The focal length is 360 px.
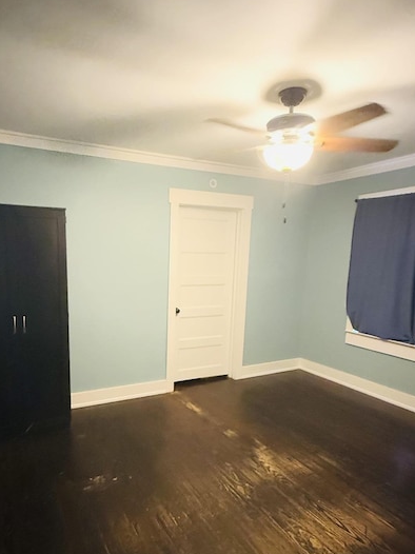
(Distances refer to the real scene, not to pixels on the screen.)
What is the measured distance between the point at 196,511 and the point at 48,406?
157cm

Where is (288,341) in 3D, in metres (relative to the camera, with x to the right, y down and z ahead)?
(1.07, 0.90, 4.86)

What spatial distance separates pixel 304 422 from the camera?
3.33 m

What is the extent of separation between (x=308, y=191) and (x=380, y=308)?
5.71 feet

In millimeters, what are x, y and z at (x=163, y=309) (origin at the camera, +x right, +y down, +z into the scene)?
(-489, 370, 3842)

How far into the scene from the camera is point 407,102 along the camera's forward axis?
253cm

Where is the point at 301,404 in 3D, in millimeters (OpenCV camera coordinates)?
(985, 1374, 3742)

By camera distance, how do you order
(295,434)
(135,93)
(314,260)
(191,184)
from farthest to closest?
(314,260)
(191,184)
(295,434)
(135,93)

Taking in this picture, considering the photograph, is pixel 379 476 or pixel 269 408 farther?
pixel 269 408

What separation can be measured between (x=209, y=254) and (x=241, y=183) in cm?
88

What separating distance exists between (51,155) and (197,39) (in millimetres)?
1952

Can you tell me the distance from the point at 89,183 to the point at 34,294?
1209 millimetres

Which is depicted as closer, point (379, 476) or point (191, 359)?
point (379, 476)

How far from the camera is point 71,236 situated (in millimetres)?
3288

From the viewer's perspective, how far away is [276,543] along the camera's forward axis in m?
1.82

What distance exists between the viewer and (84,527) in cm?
180

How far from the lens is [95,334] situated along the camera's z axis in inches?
136

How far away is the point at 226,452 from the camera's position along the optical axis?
8.89 ft

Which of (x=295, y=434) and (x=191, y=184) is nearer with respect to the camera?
(x=295, y=434)

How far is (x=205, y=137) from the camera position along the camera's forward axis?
3164 mm

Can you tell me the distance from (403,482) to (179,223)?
297 centimetres

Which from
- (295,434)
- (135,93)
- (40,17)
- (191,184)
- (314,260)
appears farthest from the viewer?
(314,260)

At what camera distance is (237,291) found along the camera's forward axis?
14.4 ft
